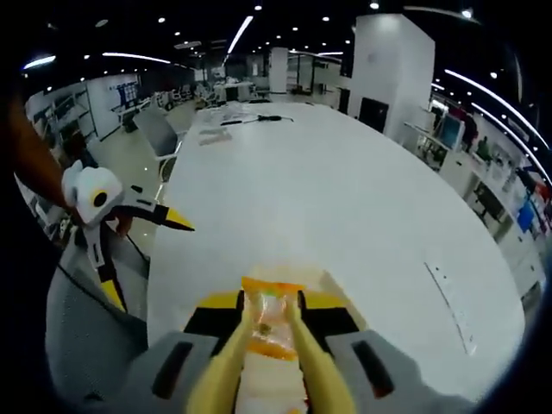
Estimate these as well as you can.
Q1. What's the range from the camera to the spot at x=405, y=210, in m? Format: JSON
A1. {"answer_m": 0.43}

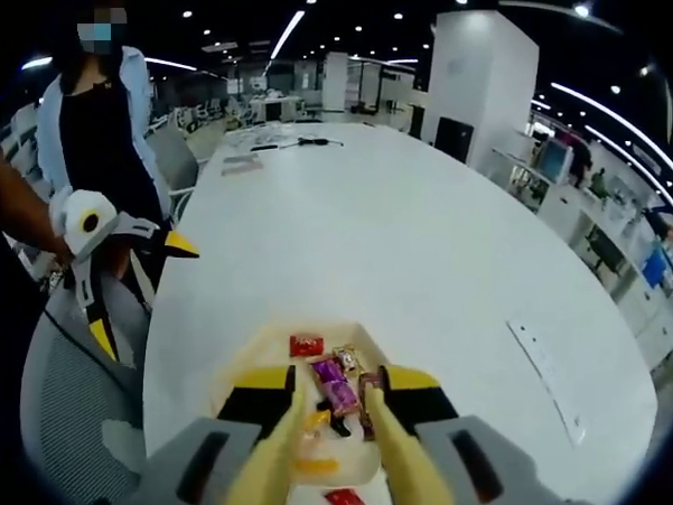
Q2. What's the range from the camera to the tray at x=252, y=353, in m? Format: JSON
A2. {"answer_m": 0.25}

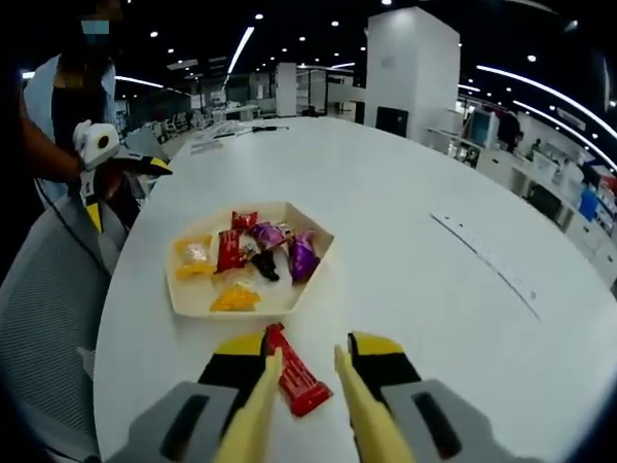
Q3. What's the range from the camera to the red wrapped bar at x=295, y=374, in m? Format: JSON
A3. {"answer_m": 0.15}

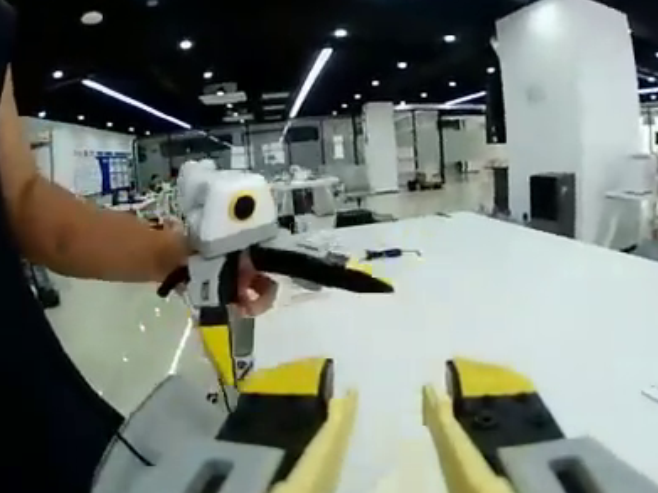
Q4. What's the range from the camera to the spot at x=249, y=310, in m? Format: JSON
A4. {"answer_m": 0.35}

